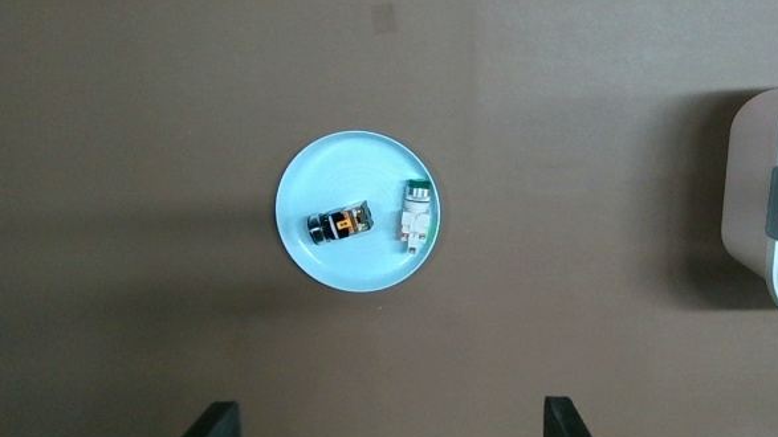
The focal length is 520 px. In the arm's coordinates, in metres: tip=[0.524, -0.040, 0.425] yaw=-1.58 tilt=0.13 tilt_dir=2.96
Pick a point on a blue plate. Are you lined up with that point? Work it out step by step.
Blue plate: at (349, 167)
Spot straight below the gripper: (427, 194)
Error right in the picture ≈ -0.088 m
Error up in the picture ≈ 0.027 m
Picture right, in the arm's axes = (cos(yaw), sin(yaw)) = (cos(-1.58), sin(-1.58)) = (-0.009, -1.000)
Picture up, in the arm's axes = (-sin(yaw), cos(yaw)) = (1.000, -0.009)
Move = error right × picture right + error up × picture up = -0.088 × (-0.009, -1.000) + 0.027 × (1.000, -0.009) = (0.028, 0.088) m
Target = tip + move = (0.524, -0.040) + (0.028, 0.088) = (0.552, 0.048) m
Length of the move = √(0.028² + 0.088²) = 0.092 m
Lined up (within 0.02 m)? 0.092 ≥ 0.02, so no
